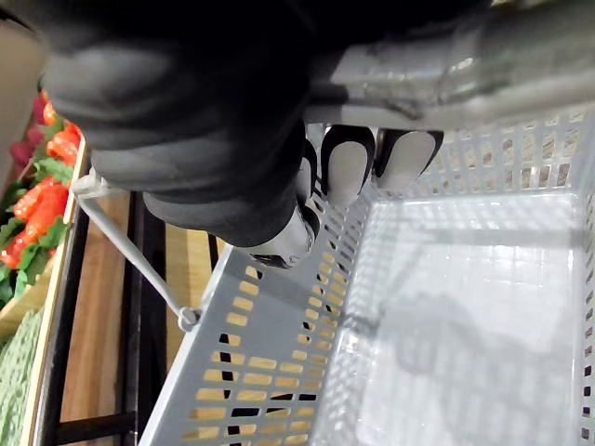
The straight-line distance between the surface at 385,207 and the surface at 401,279 is 9.6 centimeters.
The straight-line distance between the surface at 392,200 and the surface at 573,348 is 21.3 centimeters.
Seen from the camera, the surface at 385,207 lies at a depth of 35.6 centimeters.
Relative to the camera, the surface at 267,134 sits at a depth of 6.0 centimeters.
